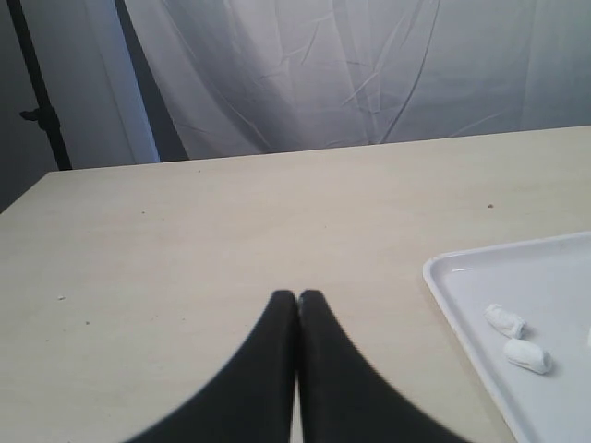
Distance from the claw tips to the tray at column 462, row 305 is estimated at 290 mm.
